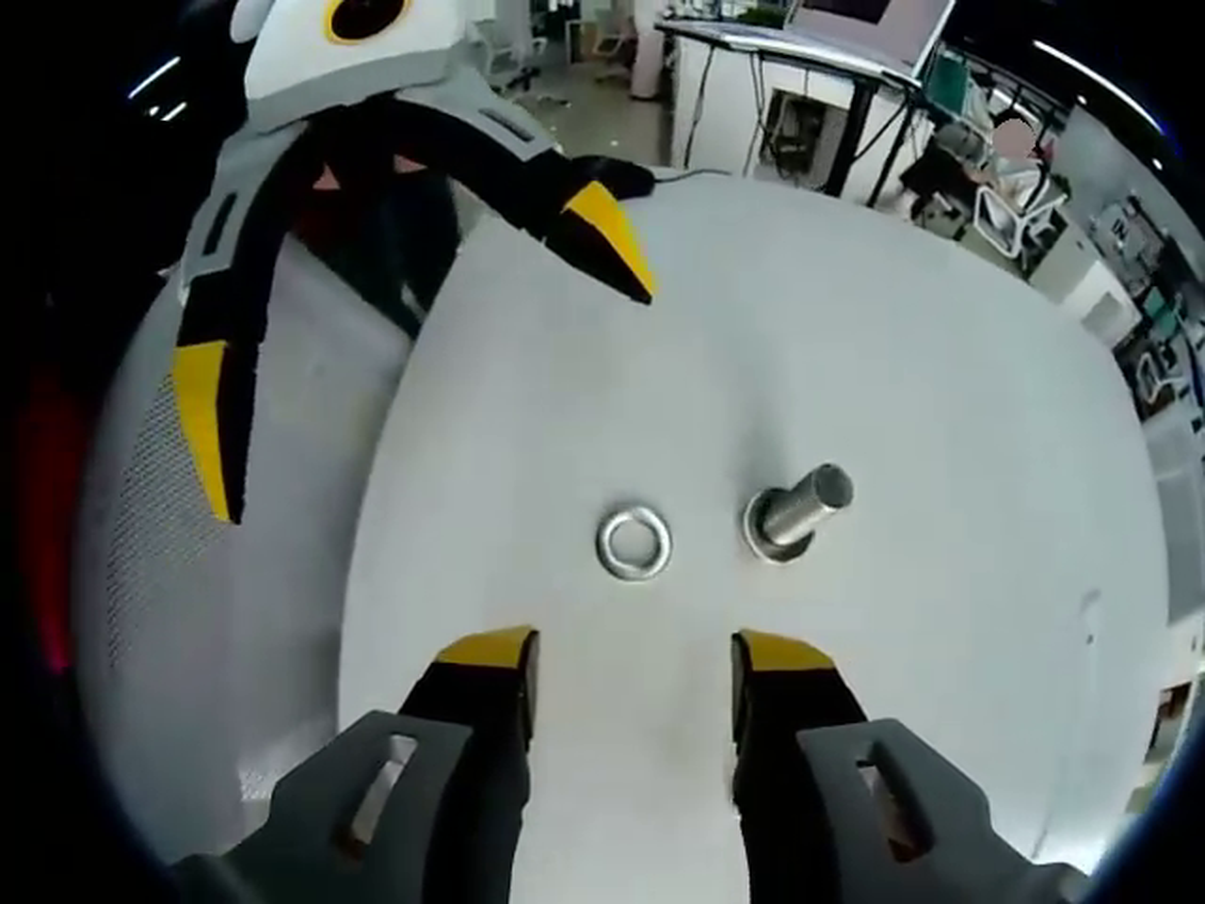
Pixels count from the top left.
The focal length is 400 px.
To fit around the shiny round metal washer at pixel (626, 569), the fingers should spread 3.5 cm.
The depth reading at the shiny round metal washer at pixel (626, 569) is 18.1 cm.
